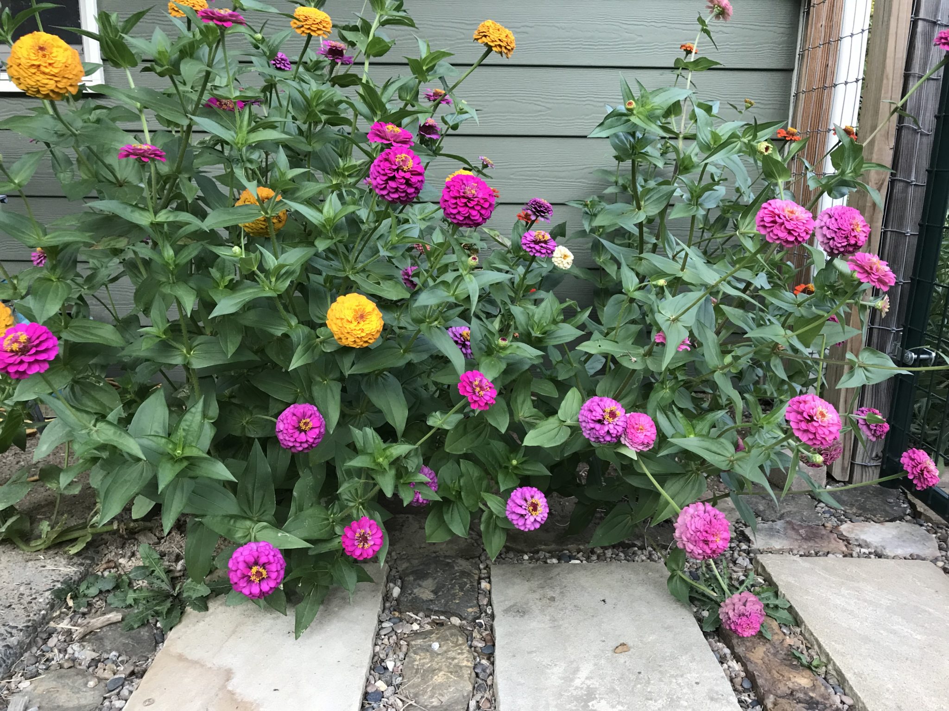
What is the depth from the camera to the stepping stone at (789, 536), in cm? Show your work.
Edge pixels: (746, 534), (836, 536)
Real size parallel to the image plane ≈ 27.1 cm
Size in pixels = √((836 - 746)² + (536 - 534)²) = 90 px
Focal length ≈ 660 px
Distance = focal length × real size / size in pixels = 660 × 27.1 / 90 = 198.7 cm
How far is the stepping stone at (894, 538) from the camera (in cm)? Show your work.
Edge pixels: (841, 534), (936, 540)
Real size parallel to the image plane ≈ 28.9 cm
Size in pixels = √((936 - 841)² + (540 - 534)²) = 95 px
Distance = focal length × real size / size in pixels = 660 × 28.9 / 95 = 200.8 cm
